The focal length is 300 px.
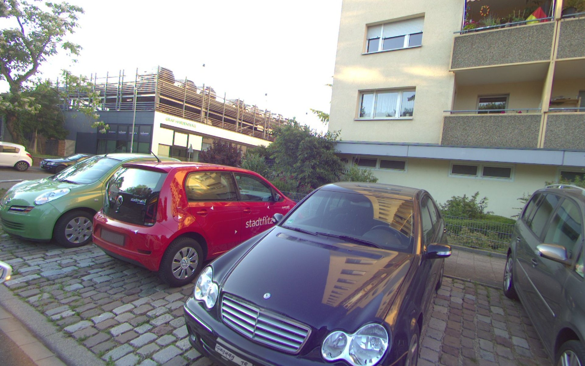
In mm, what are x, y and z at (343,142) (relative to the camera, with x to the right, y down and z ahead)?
(2226, -2121, 13521)

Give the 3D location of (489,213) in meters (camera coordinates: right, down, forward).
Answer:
(6.81, 0.75, 10.46)

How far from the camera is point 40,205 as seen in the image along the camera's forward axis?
4639mm

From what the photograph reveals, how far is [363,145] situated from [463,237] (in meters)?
5.76

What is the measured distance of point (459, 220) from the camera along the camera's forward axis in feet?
27.6

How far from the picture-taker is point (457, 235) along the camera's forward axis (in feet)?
26.8

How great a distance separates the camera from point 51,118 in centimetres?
2846

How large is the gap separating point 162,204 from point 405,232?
292 cm

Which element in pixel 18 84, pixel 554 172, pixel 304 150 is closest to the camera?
pixel 554 172

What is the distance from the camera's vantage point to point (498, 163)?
33.8 ft

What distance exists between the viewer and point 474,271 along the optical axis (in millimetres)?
5305

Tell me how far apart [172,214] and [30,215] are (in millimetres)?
2649

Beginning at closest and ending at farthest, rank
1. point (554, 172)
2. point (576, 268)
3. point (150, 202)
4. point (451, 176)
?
point (576, 268) → point (150, 202) → point (554, 172) → point (451, 176)

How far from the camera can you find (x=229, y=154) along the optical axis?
13.7m

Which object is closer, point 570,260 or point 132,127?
point 570,260

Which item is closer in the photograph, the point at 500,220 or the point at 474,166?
the point at 500,220

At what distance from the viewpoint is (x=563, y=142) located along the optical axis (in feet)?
29.8

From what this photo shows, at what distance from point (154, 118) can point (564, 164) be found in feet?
93.3

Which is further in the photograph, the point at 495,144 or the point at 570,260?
the point at 495,144

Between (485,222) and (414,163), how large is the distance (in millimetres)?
4009

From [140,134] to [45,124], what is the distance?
1154 centimetres

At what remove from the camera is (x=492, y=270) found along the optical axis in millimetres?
5627

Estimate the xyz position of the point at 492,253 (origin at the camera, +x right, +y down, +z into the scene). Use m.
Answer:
(4.44, 1.35, 6.71)
